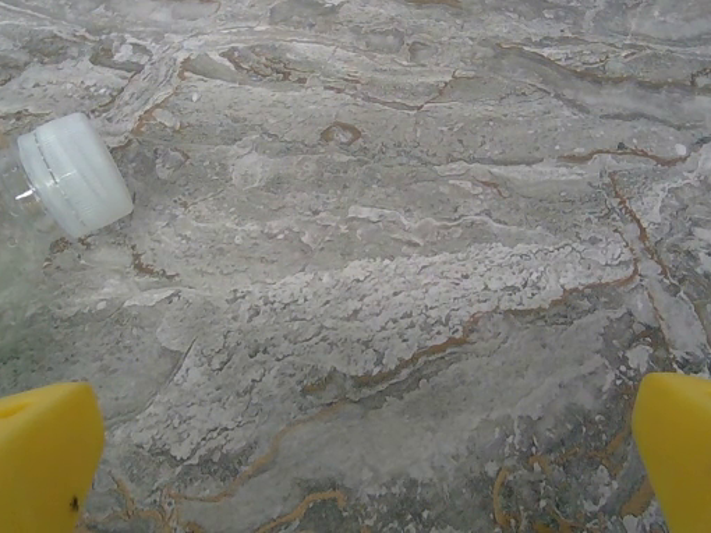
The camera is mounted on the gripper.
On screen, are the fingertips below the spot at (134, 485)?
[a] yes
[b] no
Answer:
b
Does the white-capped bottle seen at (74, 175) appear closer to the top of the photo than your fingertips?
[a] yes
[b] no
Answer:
a
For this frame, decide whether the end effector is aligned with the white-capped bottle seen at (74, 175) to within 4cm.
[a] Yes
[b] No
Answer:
b
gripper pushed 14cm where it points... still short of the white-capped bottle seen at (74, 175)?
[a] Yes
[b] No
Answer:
b
